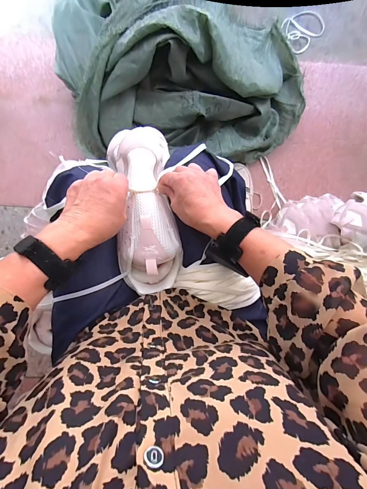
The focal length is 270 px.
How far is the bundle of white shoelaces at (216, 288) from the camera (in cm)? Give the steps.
Edges: (180, 268), (256, 300)
Real size ~ 12.5 cm
Size in pixels = sqrt((256 - 180)**2 + (300 - 268)**2) = 82 px
Distance from the camera = focal length * real size / size in pixels = 270 * 12.5 / 82 = 41.2 cm
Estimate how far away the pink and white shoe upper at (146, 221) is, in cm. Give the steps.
Edges: (133, 129), (154, 292)
Real size ~ 25.6 cm
Size in pixels = sqrt((154 - 133)**2 + (292 - 129)**2) = 164 px
Distance from the camera = focal length * real size / size in pixels = 270 * 25.6 / 164 = 42.1 cm
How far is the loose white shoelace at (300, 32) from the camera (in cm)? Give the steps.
Edges: (286, 39), (323, 21)
Real size ~ 13.1 cm
Size in pixels = sqrt((323 - 286)**2 + (39 - 21)**2) = 41 px
Distance from the camera = focal length * real size / size in pixels = 270 * 13.1 / 41 = 86.3 cm
